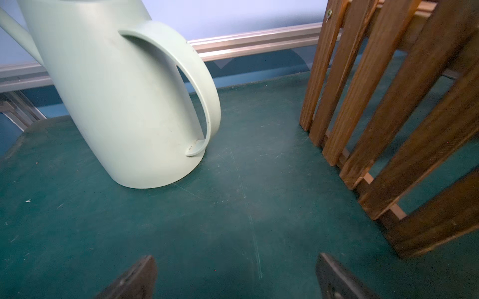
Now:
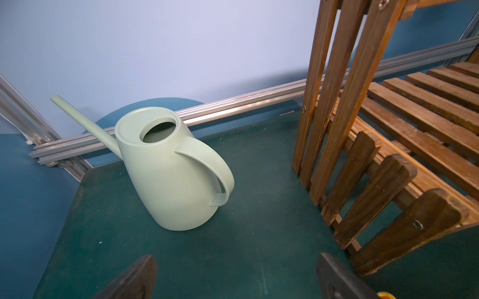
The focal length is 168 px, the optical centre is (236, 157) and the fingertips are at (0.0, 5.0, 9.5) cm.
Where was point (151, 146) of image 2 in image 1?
[74, 7]
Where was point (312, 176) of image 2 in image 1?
[330, 124]
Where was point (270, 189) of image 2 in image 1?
[271, 146]
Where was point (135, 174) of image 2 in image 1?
[56, 72]
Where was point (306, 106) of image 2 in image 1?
[333, 8]
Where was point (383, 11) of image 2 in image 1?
out of view
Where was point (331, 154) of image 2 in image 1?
[374, 64]
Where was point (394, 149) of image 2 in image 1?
out of view
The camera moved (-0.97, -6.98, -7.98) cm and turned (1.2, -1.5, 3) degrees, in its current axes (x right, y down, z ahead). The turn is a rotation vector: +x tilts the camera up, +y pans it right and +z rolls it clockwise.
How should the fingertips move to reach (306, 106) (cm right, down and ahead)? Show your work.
Match in image 1: (333, 8)
Lens distortion: small
Corrected for the turn = (333, 8) rotated by (-1.2, 1.5, -3) degrees = (329, 7)
Shift in y = 7 - 106 = -99 px
Pixels from centre = 7 - 157 = -150 px
Depth = (focal length · move down - pixels from centre · move ahead) / shift = (168 · (-6.98) - (-150) · (-7.98)) / (-99) = (-1172.64 - 1197) / (-99) = -2369.64 / (-99) = 23.9 cm
Right of the camera ≈ 10.0 cm
Down from the camera ≈ -6.8 cm
From the fingertips = (right, down, depth) - fingertips = (10.0, -6.8, 23.9) - (0.0, 5.0, 9.5) = (10.0, -11.8, 14.4) cm
Between the fingers? no
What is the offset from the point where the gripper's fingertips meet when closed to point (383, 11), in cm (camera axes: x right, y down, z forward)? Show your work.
Match in image 1: out of view, so can't triangulate
Depth ≈ 11.4 cm
Right of the camera ≈ 10.0 cm
Down from the camera ≈ -9.4 cm
From the fingertips = (right, down, depth) - fingertips = (10.0, -9.4, 11.4) - (0.0, 5.0, 9.5) = (10.0, -14.4, 1.9) cm
Between the fingers? no
